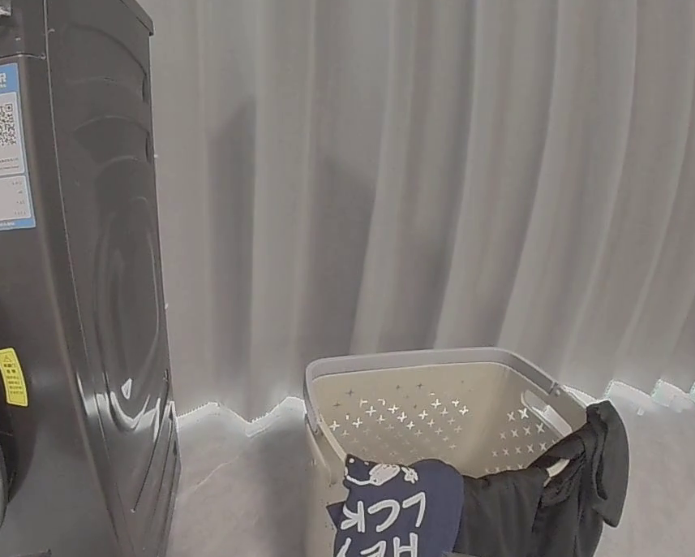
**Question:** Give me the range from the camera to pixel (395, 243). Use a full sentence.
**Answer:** The scene depth at pixel (395, 243) is 35.5 inches.

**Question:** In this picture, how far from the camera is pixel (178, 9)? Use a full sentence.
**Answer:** Seen from the camera, pixel (178, 9) lies at a depth of 27.1 inches.

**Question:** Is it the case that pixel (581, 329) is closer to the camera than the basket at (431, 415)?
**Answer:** Nope.

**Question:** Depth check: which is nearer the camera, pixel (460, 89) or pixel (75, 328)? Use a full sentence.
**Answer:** Looking at pixel (460, 89) and pixel (75, 328), what sits nearer the lens is pixel (75, 328).

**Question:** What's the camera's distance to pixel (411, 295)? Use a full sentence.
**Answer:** The distance from the camera to pixel (411, 295) comes out to 38.4 inches.

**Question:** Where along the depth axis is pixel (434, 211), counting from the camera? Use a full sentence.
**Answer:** The distance from the camera to pixel (434, 211) comes out to 36.5 inches.

